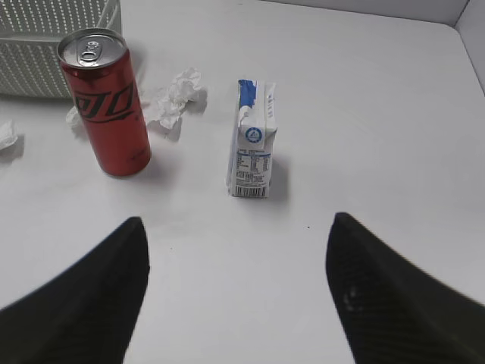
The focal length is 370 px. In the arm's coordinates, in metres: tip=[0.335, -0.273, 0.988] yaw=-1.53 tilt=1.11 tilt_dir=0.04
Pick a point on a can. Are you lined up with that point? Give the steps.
Can: pixel (93, 54)
Going straight down, the gripper lands: below the picture
Offset right in the picture: about -0.112 m
Offset up in the picture: about 0.201 m
Picture right, in the arm's axes = (cos(yaw), sin(yaw)) = (cos(-1.53), sin(-1.53)) = (0.041, -0.999)
Picture up, in the arm's axes = (-sin(yaw), cos(yaw)) = (0.999, 0.041)
Move = offset right * picture right + offset up * picture up = -0.112 * (0.041, -0.999) + 0.201 * (0.999, 0.041) = (0.196, 0.120) m
New position = tip + move = (0.335, -0.273) + (0.196, 0.120) = (0.531, -0.153) m
Length of the move = sqrt(0.196^2 + 0.120^2) = 0.230 m
Lined up (within 0.02 m)? 0.230 >= 0.02, so no
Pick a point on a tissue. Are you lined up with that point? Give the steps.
Tissue: pixel (9, 136)
Going straight down, the gripper lands: below the picture
Offset right in the picture: about -0.240 m
Offset up in the picture: about 0.225 m
Picture right, in the arm's axes = (cos(yaw), sin(yaw)) = (cos(-1.53), sin(-1.53)) = (0.041, -0.999)
Picture up, in the arm's axes = (-sin(yaw), cos(yaw)) = (0.999, 0.041)
Move = offset right * picture right + offset up * picture up = -0.240 * (0.041, -0.999) + 0.225 * (0.999, 0.041) = (0.215, 0.249) m
New position = tip + move = (0.335, -0.273) + (0.215, 0.249) = (0.550, -0.024) m
Length of the move = sqrt(0.215^2 + 0.249^2) = 0.329 m
Lined up (within 0.02 m)? 0.329 >= 0.02, so no
